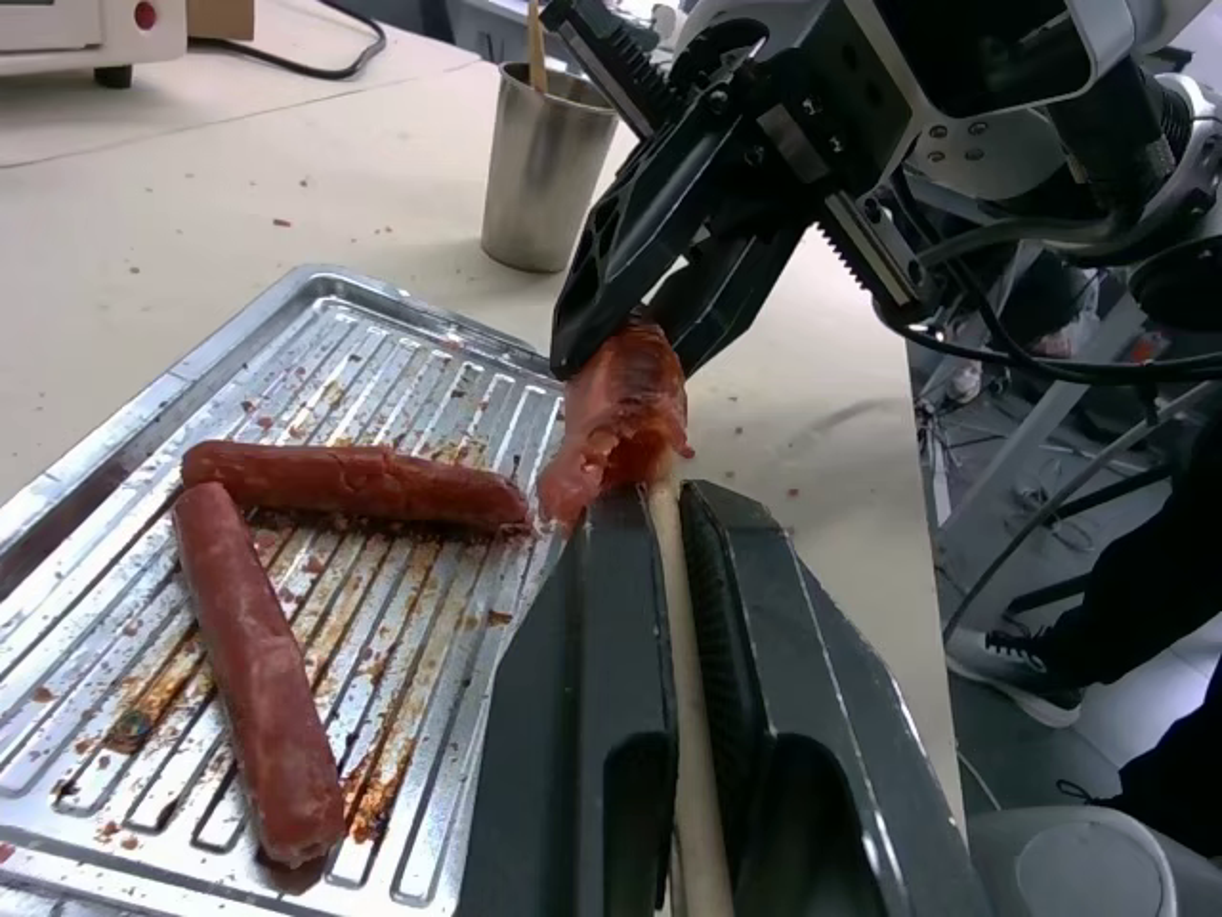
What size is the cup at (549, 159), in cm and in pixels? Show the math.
True span ≈ 9.9 cm
Endpoints: (537, 269), (560, 74)
Span in pixels = sqrt((560 - 537)^2 + (269 - 74)^2) = 196 px
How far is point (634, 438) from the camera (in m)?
0.10
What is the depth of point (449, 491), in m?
0.21
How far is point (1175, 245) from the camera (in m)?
0.28
